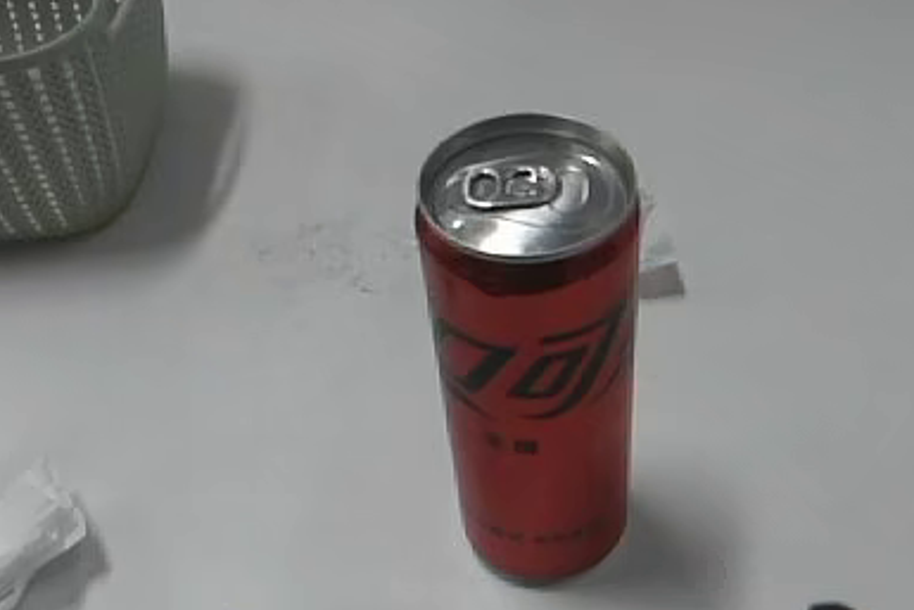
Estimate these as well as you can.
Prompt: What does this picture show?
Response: It shows a tall red can on a whitish surface, with part of a gray perforated basket nearby.

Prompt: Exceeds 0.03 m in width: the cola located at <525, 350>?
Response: yes

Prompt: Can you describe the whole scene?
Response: A slim red drink can with black lettering and a silver top stands upright on a plain, pale surface. Part of a gray basket with small holes is in the top left corner, and a crumpled white item is at the lower left. A small pale scrap lies behind the can, and there are some faint dark marks on the surface.

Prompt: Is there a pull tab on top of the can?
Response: Yes, there is a silver pull tab on its top.

